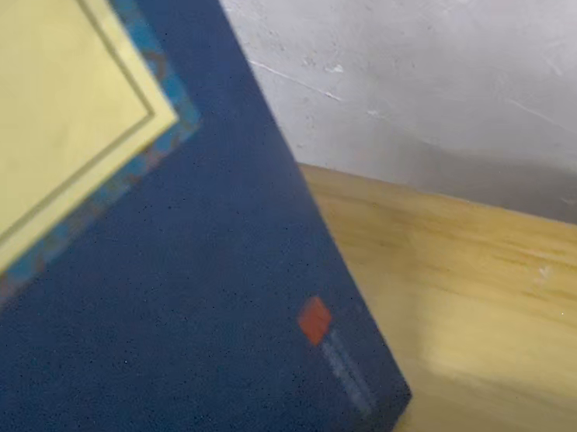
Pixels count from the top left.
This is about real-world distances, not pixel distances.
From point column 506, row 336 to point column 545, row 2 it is seven inches.
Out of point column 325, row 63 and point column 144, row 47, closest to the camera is point column 144, row 47.
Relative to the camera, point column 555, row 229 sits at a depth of five inches.
